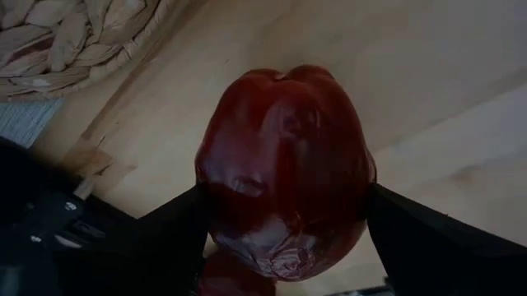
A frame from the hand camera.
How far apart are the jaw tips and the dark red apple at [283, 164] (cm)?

2.8 centimeters

